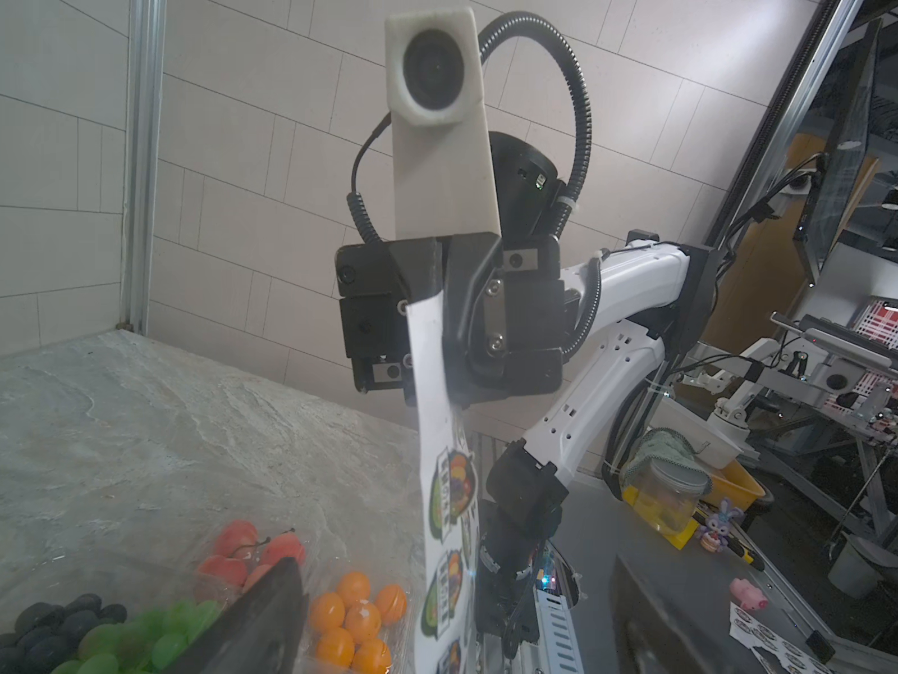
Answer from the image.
To point the jaws dead-on at the sticker sheet at (x=447, y=476), how much should they move horizontally and vertically in the gripper's own frame? 0.3 cm left, 0.2 cm up
Along the approach direction, how far is the sticker sheet at (x=447, y=476) past the fingertips? 2.8 cm
